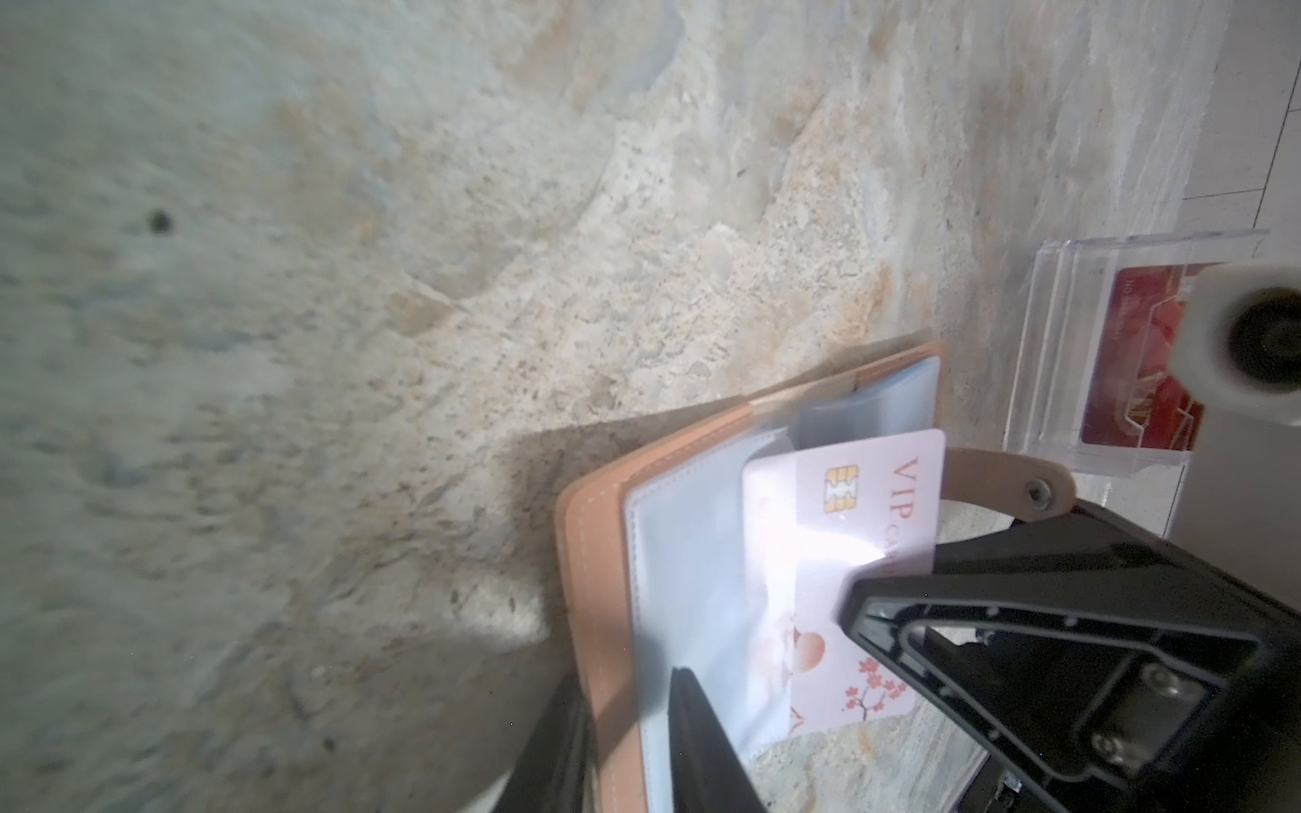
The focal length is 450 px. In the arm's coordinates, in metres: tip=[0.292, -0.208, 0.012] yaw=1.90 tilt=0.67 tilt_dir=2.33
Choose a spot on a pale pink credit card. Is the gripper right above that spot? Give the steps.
Pale pink credit card: pixel (869, 507)
Spot straight below the gripper: (626, 691)
Offset right in the picture ~ 0.073 m
Offset up in the picture ~ 0.025 m
Picture right, in the arm's axes = (cos(yaw), sin(yaw)) = (cos(1.90), sin(1.90)) = (-0.323, 0.946)
Picture up, in the arm's axes = (-sin(yaw), cos(yaw)) = (-0.946, -0.323)
Move = offset right * picture right + offset up * picture up = 0.073 * (-0.323, 0.946) + 0.025 * (-0.946, -0.323) = (-0.047, 0.061) m
New position = tip + move = (0.292, -0.208) + (-0.047, 0.061) = (0.245, -0.147) m
Length of the move = sqrt((-0.047)**2 + 0.061**2) = 0.077 m
Lined up (within 0.02 m)? 0.077 >= 0.02, so no
